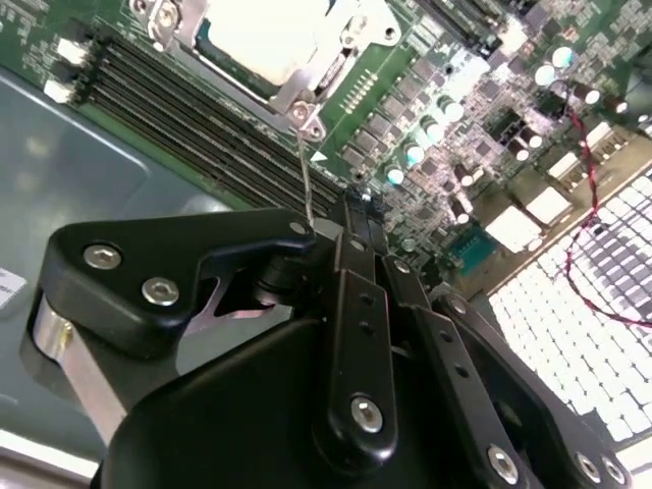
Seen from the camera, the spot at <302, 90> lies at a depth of 186 mm.
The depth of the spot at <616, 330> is 145 mm.
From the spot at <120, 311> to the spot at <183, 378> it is 15 mm.
